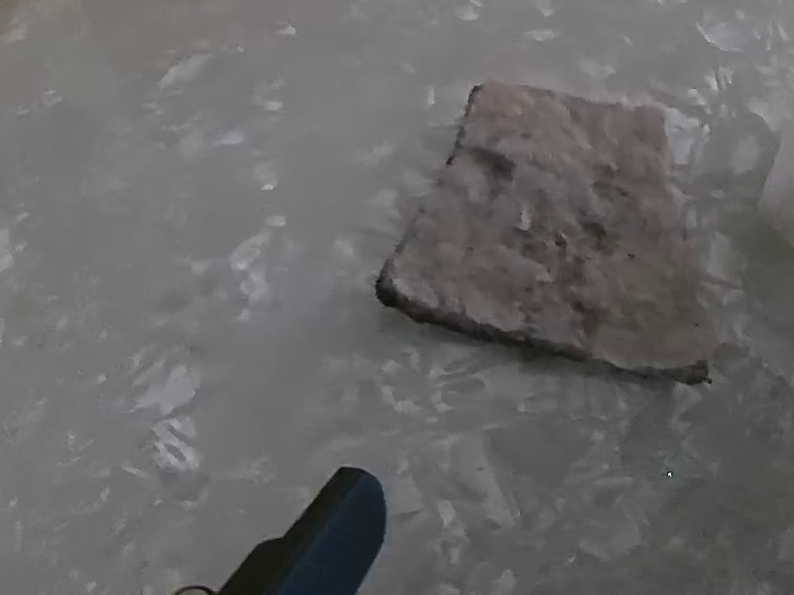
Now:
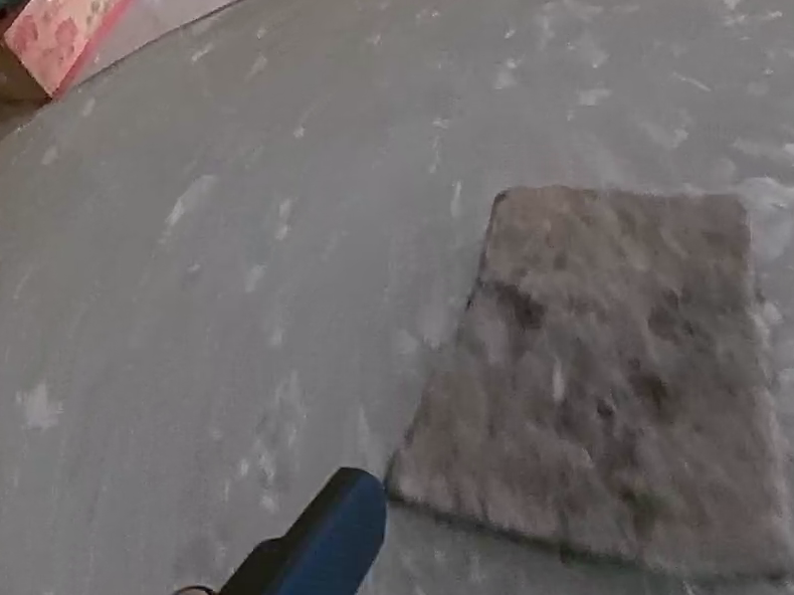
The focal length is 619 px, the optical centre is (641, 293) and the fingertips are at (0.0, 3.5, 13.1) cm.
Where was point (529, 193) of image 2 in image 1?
[499, 87]
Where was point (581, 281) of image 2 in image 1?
[542, 149]
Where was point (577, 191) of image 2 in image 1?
[537, 90]
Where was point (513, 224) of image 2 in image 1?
[488, 106]
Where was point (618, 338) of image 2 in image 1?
[569, 191]
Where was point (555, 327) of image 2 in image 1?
[522, 179]
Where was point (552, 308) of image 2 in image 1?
[520, 165]
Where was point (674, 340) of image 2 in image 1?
[611, 199]
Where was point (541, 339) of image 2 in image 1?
[511, 186]
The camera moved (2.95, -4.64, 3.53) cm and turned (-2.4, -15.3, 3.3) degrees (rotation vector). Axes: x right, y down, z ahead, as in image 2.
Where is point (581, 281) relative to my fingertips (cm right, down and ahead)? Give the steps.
Same point in image 1: (542, 149)
Lens distortion: small
Without the rotation = (542, 149) rotated by (2.4, 15.3, -3.3) degrees = (699, 124)
Parallax in y = 124 − 281 = -157 px
Pixels from centre = 124 − 293 = -169 px
Depth = (focal length × move down − pixels from centre × move ahead) ÷ parallax = (619 × (-4.64) − (-169) × 3.53) ÷ (-157) = (-2872.16 − (-596.57)) ÷ (-157) = -2275.59 ÷ (-157) = 14.5 cm
Right of the camera = (x − centre x) × depth ÷ focal length = (581 − 641) × 14.5 ÷ 619 = -1.4 cm
Down from the camera = (y − centre y) × depth ÷ focal length = (281 − 293) × 14.5 ÷ 619 = -0.3 cm
From the fingertips = (right, down, depth) − fingertips = (-1.4, -0.3, 14.5) − (0.0, 3.5, 13.1) = (-1.4, -3.8, 1.4) cm
Between the fingers? no
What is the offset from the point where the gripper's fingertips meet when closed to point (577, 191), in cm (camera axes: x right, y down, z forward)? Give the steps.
Same point in image 1: (537, 90)
Lens distortion: too large to triangulate
Estimated depth ≈ 15.3 cm
Right of the camera = (x − centre x) × depth ÷ focal length = (577 − 641) × 15.3 ÷ 619 = -1.6 cm
Down from the camera = (y − centre y) × depth ÷ focal length = (191 − 293) × 15.3 ÷ 619 = -2.5 cm
From the fingertips = (right, down, depth) − fingertips = (-1.6, -2.5, 15.3) − (0.0, 3.5, 13.1) = (-1.6, -6.0, 2.2) cm
Between the fingers? no
